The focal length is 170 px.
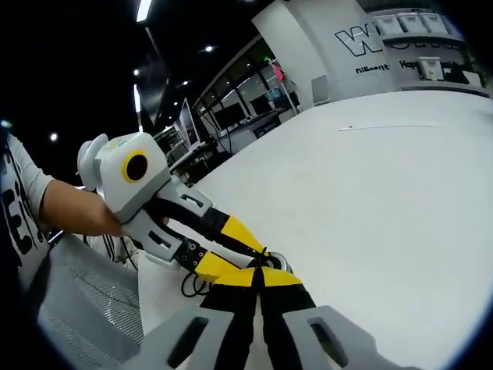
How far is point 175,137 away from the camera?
4.339 metres

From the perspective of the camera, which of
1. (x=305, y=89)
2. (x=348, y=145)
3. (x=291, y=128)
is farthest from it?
(x=305, y=89)

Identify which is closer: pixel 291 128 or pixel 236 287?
pixel 236 287

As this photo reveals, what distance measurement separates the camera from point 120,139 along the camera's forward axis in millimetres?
118

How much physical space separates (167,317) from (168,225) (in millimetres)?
292

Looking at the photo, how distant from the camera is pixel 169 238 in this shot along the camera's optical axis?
12.9 centimetres

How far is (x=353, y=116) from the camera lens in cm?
43.7

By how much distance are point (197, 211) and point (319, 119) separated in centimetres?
61.5

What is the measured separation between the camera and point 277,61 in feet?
6.894

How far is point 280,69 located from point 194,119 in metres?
2.131

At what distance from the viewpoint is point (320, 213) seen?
0.179 metres

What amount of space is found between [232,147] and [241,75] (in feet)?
7.608

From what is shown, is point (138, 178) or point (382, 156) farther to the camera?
point (382, 156)

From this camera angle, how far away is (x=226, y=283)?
3.13 inches

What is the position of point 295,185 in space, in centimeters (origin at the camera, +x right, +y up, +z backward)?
(7.9, 0.0, -26.2)

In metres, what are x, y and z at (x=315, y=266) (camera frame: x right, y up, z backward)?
(0.061, -0.072, -0.124)

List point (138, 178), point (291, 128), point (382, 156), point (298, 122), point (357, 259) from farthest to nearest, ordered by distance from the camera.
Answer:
point (298, 122) > point (291, 128) > point (382, 156) > point (138, 178) > point (357, 259)

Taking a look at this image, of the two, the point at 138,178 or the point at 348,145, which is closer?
the point at 138,178

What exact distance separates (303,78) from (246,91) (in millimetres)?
2033

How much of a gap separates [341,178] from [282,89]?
2644 millimetres

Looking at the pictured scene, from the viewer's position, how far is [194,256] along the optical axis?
0.397 ft

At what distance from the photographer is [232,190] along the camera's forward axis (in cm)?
38.5

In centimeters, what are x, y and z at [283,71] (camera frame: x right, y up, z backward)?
(56.1, 180.2, -212.0)
